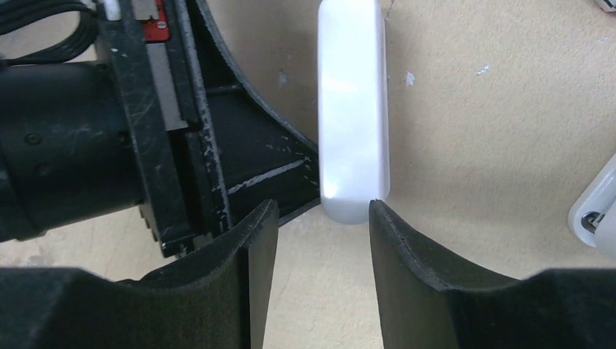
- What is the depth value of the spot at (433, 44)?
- I'd say 7.1in.
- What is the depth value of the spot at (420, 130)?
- I'd say 7.5in.
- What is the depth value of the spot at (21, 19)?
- I'd say 4.3in.
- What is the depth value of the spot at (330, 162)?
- I'd say 6.2in.
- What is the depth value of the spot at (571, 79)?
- I'd say 6.6in.
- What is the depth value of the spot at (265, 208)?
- I'd say 5.2in.
